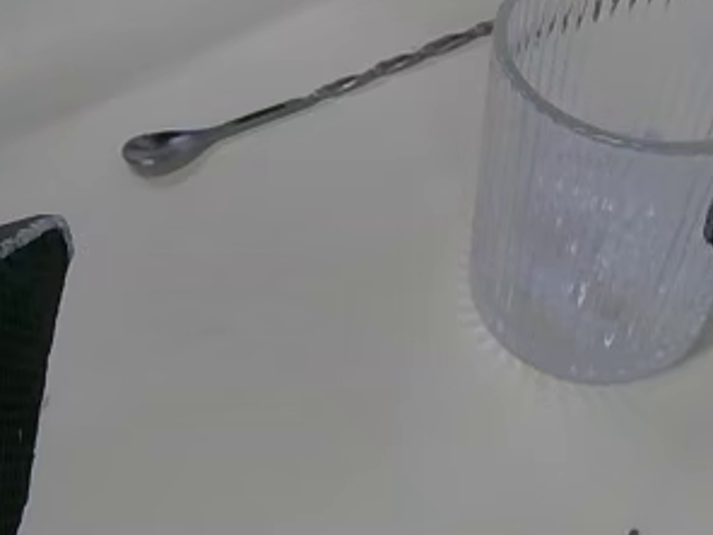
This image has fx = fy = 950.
Tell me the distance between the camera and the point at (x=685, y=68). Answer in a sentence. The depth is 9.5 inches.
If you measured straight from the point at (x=596, y=307) to the point at (x=292, y=403) with a ruler, what would you get? Tell me briefly. Close to 3.3 inches.
Between the point at (x=663, y=25) and the point at (x=427, y=273), how much farther out is the latter? Tell me briefly. Around 1.9 inches, I think.
In this picture, how far from the camera is the point at (x=340, y=355)? Tell me briefly. Estimated at 10.7 inches.
